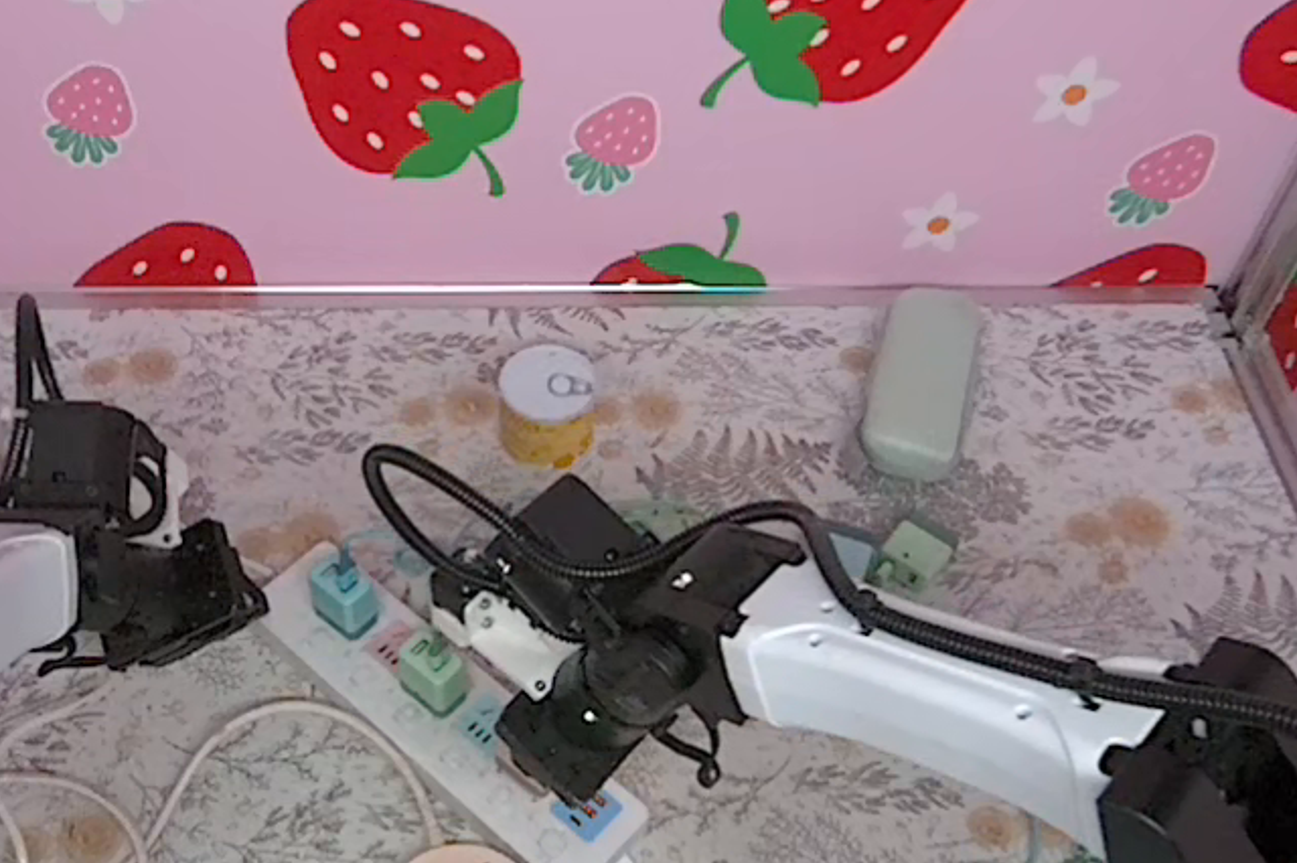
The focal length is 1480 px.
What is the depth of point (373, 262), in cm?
125.9
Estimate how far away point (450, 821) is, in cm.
94.4
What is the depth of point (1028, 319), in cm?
123.1
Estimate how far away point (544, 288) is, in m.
1.281
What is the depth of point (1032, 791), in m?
0.548
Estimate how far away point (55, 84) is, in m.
1.124
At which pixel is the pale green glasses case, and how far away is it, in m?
(923, 365), 1.162 m
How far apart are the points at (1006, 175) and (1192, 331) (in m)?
0.212
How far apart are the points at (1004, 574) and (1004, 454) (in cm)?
11.4
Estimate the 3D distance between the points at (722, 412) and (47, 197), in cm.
56.9
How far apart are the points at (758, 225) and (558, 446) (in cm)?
28.1
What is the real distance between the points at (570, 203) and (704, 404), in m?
0.197
